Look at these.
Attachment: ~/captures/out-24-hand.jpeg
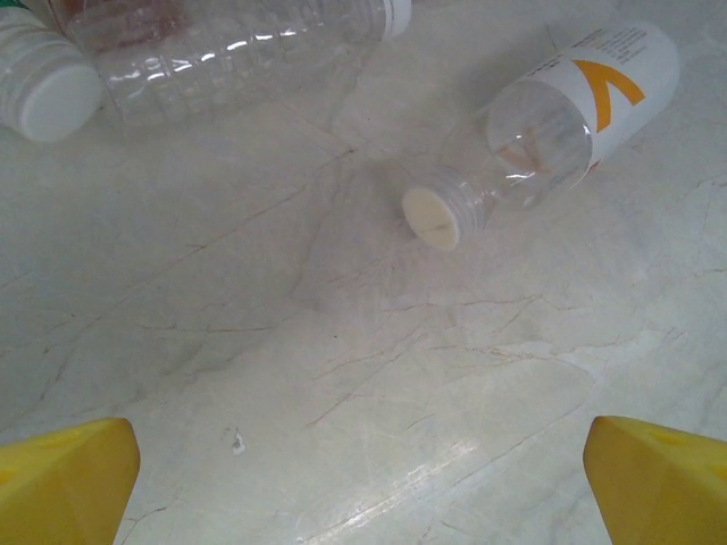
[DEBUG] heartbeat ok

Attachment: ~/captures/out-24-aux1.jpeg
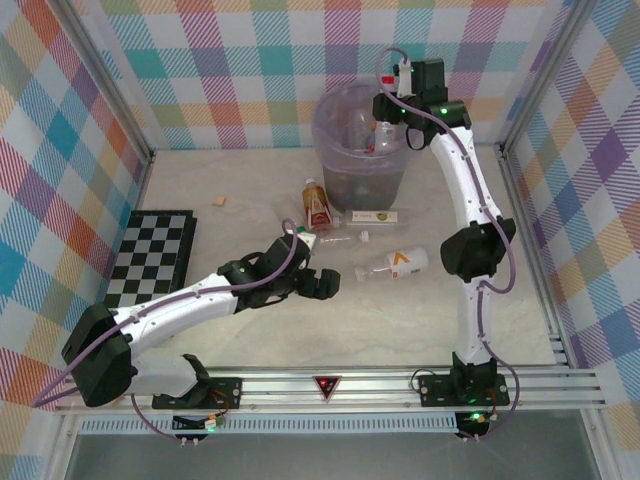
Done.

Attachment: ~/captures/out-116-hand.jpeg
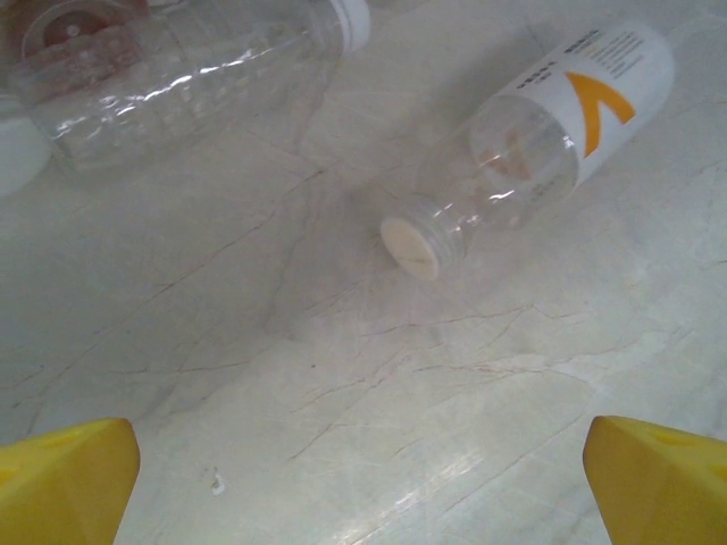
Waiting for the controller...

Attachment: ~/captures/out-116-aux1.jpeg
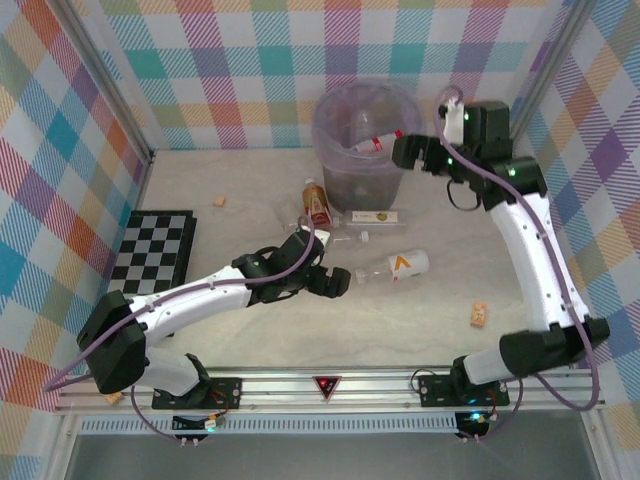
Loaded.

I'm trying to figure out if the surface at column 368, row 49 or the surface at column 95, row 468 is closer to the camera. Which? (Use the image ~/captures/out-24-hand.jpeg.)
the surface at column 95, row 468
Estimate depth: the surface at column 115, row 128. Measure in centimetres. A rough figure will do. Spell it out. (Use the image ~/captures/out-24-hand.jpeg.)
twenty-one centimetres
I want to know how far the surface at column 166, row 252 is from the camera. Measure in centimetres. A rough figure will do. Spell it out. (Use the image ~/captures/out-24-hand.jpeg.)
twenty centimetres
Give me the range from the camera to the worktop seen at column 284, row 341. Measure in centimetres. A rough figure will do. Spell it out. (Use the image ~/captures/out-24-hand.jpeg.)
twenty-one centimetres
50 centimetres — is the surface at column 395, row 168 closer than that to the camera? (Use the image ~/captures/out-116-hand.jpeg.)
yes
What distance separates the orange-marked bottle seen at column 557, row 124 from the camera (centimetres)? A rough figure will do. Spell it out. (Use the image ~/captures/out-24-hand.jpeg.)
twenty-three centimetres
